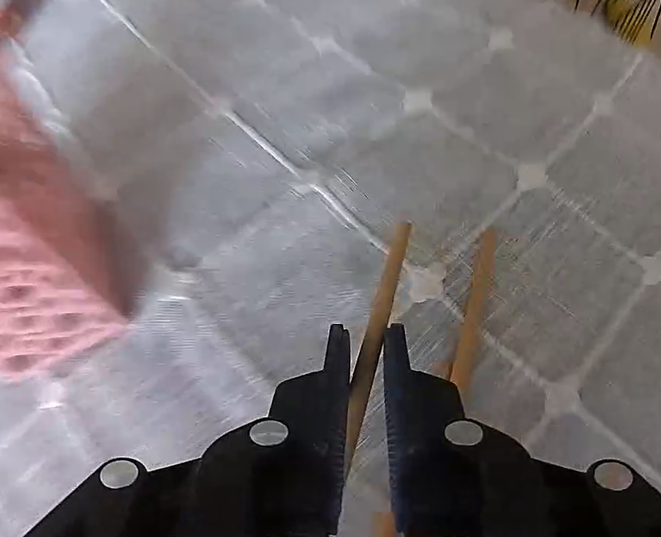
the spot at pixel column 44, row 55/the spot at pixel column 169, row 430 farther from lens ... The spot at pixel column 44, row 55
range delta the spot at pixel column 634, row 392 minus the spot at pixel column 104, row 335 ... -2.6 centimetres
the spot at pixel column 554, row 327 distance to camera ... 17.3 centimetres
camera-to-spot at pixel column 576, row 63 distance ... 23.3 centimetres
